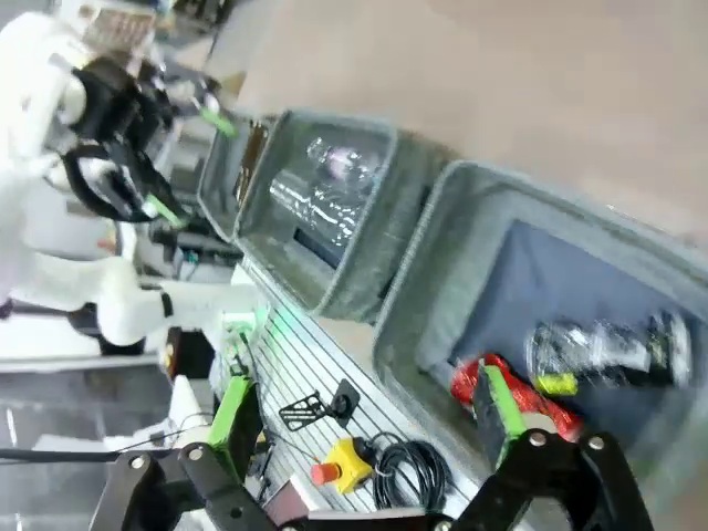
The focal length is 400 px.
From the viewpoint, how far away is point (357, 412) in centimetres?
70.0

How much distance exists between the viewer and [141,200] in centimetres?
33.9

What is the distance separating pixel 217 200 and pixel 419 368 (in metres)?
0.657

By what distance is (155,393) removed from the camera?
3.653m

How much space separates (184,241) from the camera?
2.256 metres

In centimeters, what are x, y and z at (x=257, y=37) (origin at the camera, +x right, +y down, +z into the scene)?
(-82.2, -198.9, 291.3)

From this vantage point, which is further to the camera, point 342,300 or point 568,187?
point 342,300

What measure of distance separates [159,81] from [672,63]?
0.477 metres

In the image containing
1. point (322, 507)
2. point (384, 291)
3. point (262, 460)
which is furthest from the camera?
point (262, 460)

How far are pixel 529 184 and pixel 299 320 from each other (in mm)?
661

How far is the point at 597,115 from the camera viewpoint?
310mm

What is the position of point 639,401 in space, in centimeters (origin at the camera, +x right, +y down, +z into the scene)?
(23.1, 10.3, 25.6)

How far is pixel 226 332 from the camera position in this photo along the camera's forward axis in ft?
3.159

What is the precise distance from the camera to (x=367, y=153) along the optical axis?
51.9cm

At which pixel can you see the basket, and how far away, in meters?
[431,289], 0.401 meters

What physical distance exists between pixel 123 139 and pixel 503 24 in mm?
437

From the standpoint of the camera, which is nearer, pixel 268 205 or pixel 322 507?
pixel 268 205

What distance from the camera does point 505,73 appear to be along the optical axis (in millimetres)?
390
